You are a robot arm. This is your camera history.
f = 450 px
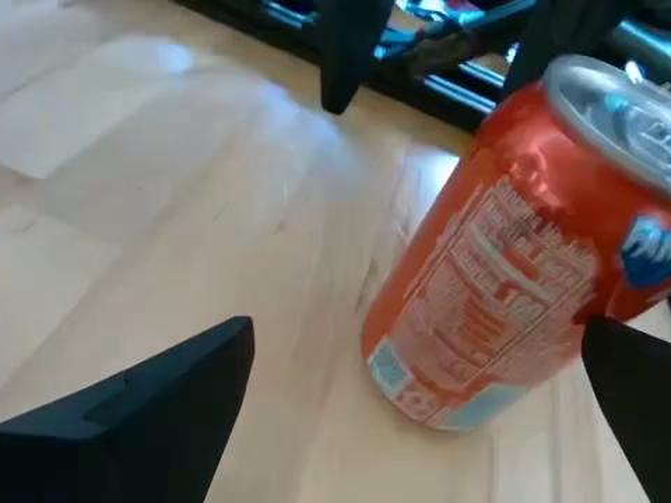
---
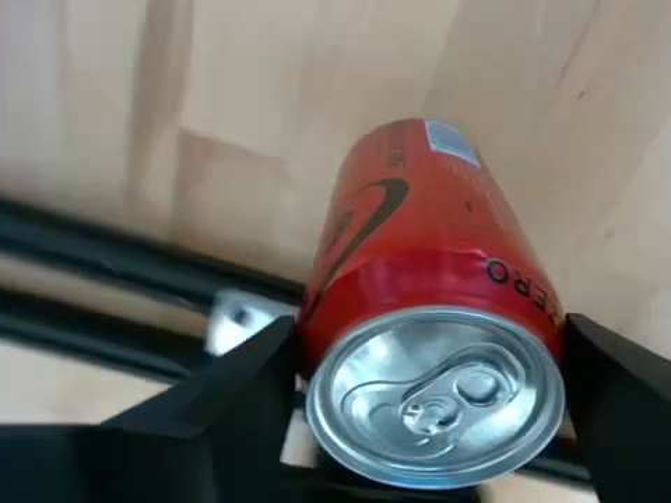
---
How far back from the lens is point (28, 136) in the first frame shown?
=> It's roughly 8 inches from the lens.
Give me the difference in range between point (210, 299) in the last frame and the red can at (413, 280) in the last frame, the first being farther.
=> Point (210, 299) in the last frame is farther by 5 inches.
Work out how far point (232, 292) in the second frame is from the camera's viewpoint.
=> 8 inches from the camera.
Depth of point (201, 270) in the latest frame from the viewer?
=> Estimated at 8 inches.
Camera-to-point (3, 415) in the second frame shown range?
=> Looks like 11 inches.
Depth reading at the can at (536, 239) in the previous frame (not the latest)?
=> About 4 inches from the camera.
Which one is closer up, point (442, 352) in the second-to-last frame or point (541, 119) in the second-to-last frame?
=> Point (541, 119) in the second-to-last frame is closer to the camera.
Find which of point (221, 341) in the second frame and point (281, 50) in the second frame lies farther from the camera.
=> I think point (221, 341) in the second frame.
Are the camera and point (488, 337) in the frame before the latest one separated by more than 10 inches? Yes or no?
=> no
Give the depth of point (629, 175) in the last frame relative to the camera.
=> Depth: 7 inches.
